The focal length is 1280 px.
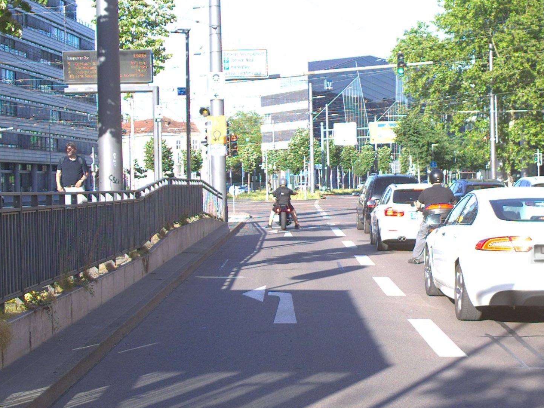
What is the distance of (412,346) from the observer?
39.0ft

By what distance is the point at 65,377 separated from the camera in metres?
9.23

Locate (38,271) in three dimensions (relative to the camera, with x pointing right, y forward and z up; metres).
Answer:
(-2.03, 11.13, -0.58)

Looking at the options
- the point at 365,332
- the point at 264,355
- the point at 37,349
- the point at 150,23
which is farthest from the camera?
the point at 150,23

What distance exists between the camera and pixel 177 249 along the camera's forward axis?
21.9 meters

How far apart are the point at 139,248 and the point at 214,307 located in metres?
2.79

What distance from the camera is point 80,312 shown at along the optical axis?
12407mm

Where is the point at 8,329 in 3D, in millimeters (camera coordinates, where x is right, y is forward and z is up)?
(-1883, 9166, -890)

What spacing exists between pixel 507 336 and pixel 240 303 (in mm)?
4295

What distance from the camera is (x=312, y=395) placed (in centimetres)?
924

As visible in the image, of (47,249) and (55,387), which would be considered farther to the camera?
(47,249)

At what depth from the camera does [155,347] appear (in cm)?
1177

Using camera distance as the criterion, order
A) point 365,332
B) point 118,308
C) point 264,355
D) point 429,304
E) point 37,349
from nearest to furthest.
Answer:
point 37,349 → point 264,355 → point 365,332 → point 118,308 → point 429,304

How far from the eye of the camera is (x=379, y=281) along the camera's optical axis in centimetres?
1954

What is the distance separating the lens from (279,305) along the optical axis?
15872 mm

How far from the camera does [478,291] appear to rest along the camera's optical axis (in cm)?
1346

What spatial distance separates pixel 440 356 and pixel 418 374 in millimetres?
985

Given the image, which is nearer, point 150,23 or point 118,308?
point 118,308

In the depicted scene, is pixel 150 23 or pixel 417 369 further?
pixel 150 23

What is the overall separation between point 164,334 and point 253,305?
3.20 m

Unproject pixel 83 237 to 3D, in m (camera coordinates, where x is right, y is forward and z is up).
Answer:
(-1.98, 13.46, -0.35)

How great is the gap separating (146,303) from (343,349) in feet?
11.8

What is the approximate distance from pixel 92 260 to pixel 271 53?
35.3 m
